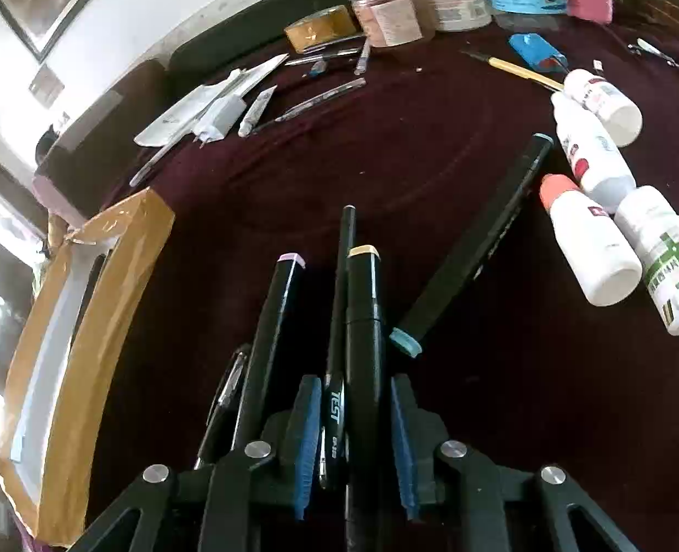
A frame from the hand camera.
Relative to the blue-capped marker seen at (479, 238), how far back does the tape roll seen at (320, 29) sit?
28.2 centimetres
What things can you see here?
Markers, pens, white bottles, a cardboard box, tape, jars, a gripper
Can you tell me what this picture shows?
A robotic gripper reaches over a dark maroon cloth where black markers, pens, white bottles and other craft supplies are laid out.
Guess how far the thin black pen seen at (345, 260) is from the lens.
15.4 centimetres
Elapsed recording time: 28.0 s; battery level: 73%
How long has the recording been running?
The recording has been running for 28.0 s.
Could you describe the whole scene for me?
A surface covered in dark maroon cloth holds black markers and pens near a gripper with blue-lined fingers. White plastic bottles are grouped on the right, and an open cardboard box sits on the left. Farther back are a roll of tape, some jars and assorted tools, with a pale wall and part of a picture frame beyond.
